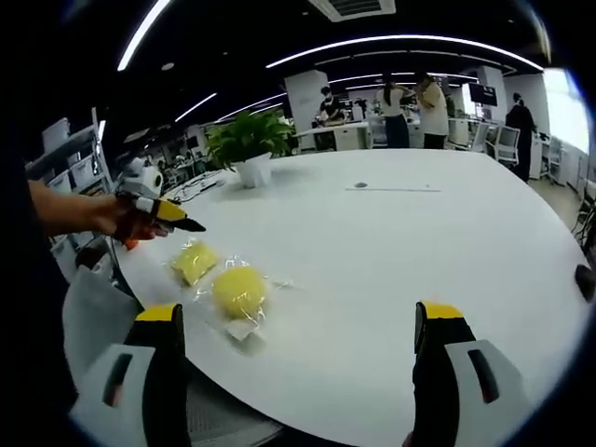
**Estimate depth: the white table at pixel (410, 251).**
roughly 29.6 cm

**what depth is the square yellow block at pixel (196, 261) at**
roughly 35.5 cm

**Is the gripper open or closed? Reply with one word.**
Open

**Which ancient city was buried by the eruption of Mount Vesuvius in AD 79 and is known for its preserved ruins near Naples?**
Pompeii

**How far is the potted plant at pixel (248, 149) from where the picture was taken?**
roughly 72.6 cm

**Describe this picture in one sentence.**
A wide-angle view of an office shows a white table with a potted plant and two yellow items in clear wrapping, while a hand reaches in from the left and people stand in the background.

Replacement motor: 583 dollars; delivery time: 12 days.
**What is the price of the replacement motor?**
The replacement motor costs 583 dollars.

